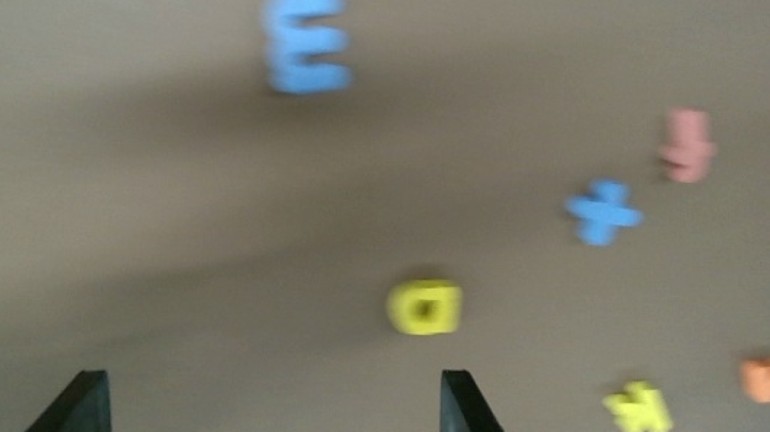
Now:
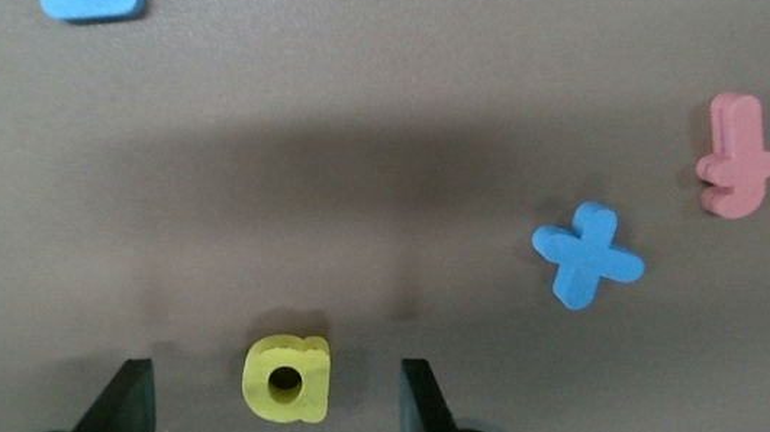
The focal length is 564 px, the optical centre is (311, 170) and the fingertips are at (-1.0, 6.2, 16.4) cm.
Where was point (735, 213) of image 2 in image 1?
[688, 179]
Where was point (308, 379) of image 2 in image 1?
[439, 305]
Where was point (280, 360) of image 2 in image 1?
[418, 295]
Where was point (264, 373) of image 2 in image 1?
[408, 305]
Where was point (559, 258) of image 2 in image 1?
[583, 215]
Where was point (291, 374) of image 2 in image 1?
[427, 303]
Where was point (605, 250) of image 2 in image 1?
[612, 207]
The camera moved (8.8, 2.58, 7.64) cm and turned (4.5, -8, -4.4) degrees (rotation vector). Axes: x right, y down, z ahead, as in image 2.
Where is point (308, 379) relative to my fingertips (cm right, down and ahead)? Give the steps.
Same point in image 1: (439, 305)
Lens distortion: small
Without the rotation = (439, 305) rotated by (-4.5, 8, 4.4) degrees = (516, 373)
Disparity in x = 516 - 308 = 208 px
Pixels from centre = 516 - 311 = 205 px
Depth = (focal length * move right - pixels from centre * move ahead) / disparity = (564 * 8.8 - 205 * 7.64) / 208 = (4963.2 - 1566.2) / 208 = 3397 / 208 = 16.3 cm
Right of the camera = (x - centre x) * depth / focal length = (308 - 311) * 16.3 / 564 = -0.1 cm
Down from the camera = (y - centre y) * depth / focal length = (379 - 170) * 16.3 / 564 = 6.0 cm
From the fingertips = (right, down, depth) - fingertips = (-0.1, 6.0, 16.3) - (-1.0, 6.2, 16.4) = (0.9, -0.2, -0.1) cm
Between the fingers? yes
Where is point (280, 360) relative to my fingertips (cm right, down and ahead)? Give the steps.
Same point in image 1: (418, 295)
Lens distortion: small
Without the rotation = (418, 295) rotated by (-4.5, 8, 4.4) degrees = (493, 359)
Disparity in x = 493 - 280 = 213 px
Pixels from centre = 493 - 311 = 182 px
Depth = (focal length * move right - pixels from centre * move ahead) / disparity = (564 * 8.8 - 182 * 7.64) / 213 = (4963.2 - 1390.48) / 213 = 3572.72 / 213 = 16.8 cm
Right of the camera = (x - centre x) * depth / focal length = (280 - 311) * 16.8 / 564 = -0.9 cm
Down from the camera = (y - centre y) * depth / focal length = (360 - 170) * 16.8 / 564 = 5.7 cm
From the fingertips = (right, down, depth) - fingertips = (-0.9, 5.7, 16.8) - (-1.0, 6.2, 16.4) = (0.1, -0.5, 0.4) cm
Between the fingers? yes
